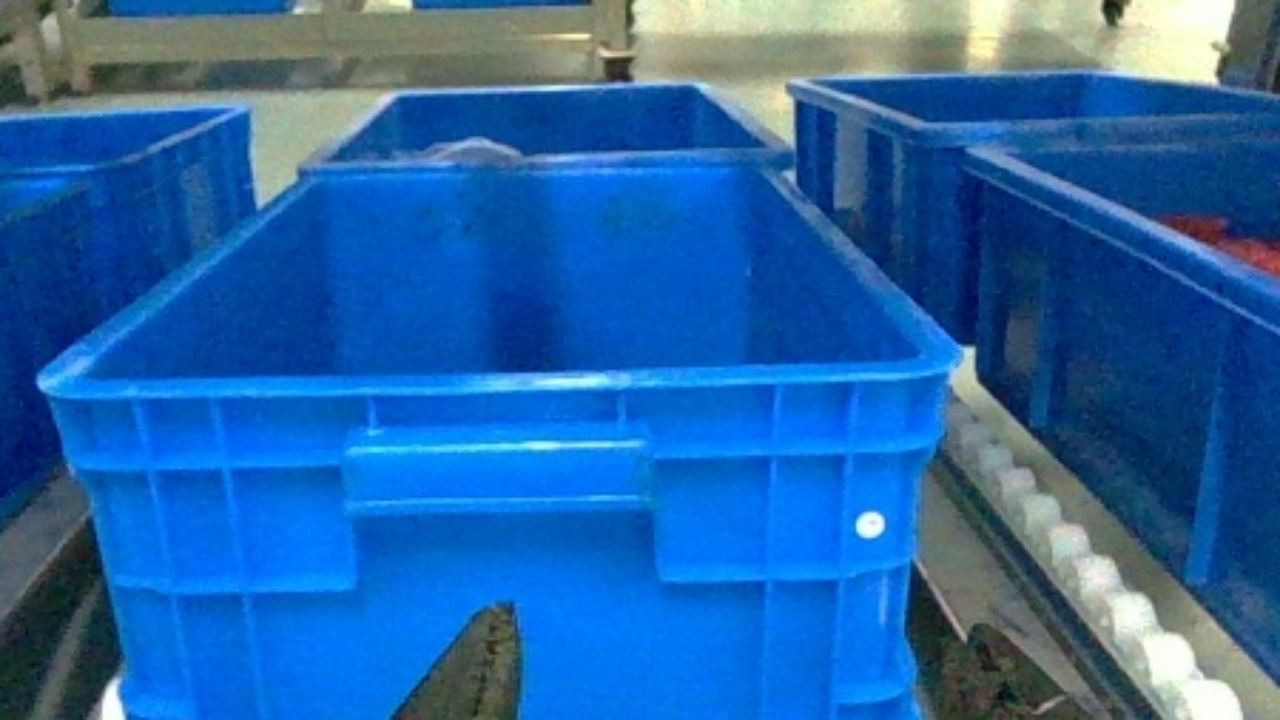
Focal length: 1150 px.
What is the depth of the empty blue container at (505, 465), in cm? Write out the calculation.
Real size ≈ 29.6 cm
Endpoints: (77, 475), (927, 457)
Size in the image = √((927 - 77)² + (475 - 457)²) = 850 px
Distance from the camera = focal length · real size / size in the image = 1150 · 29.6 / 850 = 40.0 cm
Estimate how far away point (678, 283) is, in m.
0.806
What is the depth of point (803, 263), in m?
0.636
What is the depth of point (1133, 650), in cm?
52.9
